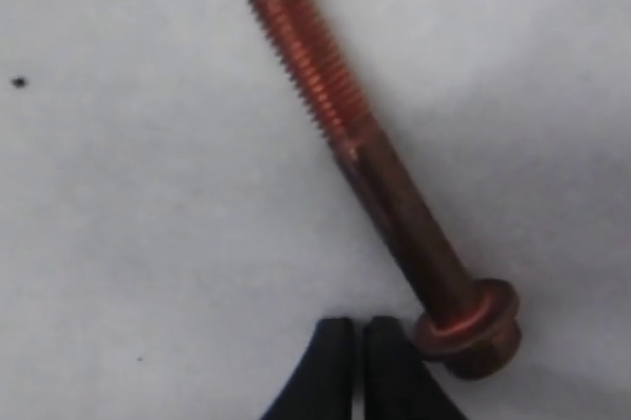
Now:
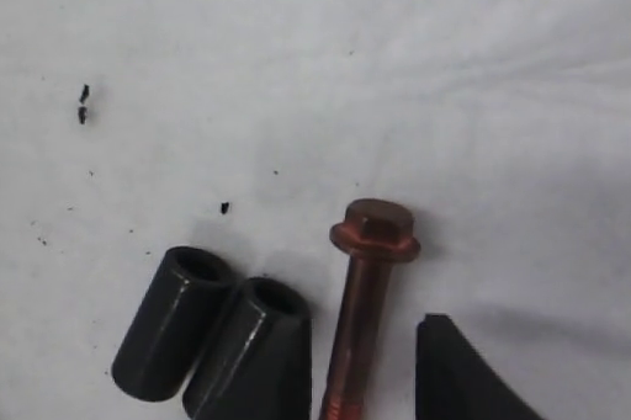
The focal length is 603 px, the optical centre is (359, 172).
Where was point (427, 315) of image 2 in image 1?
on the gripper
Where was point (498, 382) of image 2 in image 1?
on the gripper
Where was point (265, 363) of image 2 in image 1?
on the gripper
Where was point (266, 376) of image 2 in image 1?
on the gripper
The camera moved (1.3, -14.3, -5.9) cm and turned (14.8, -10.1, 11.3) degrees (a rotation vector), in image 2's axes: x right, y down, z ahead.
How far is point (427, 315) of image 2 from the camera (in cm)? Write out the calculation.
Same point in image 1: it moves with the camera, so can't triangulate
Estimated depth ≈ 10.5 cm
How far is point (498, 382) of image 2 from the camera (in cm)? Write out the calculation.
Same point in image 1: it moves with the camera, so can't triangulate
Estimated depth ≈ 8.4 cm
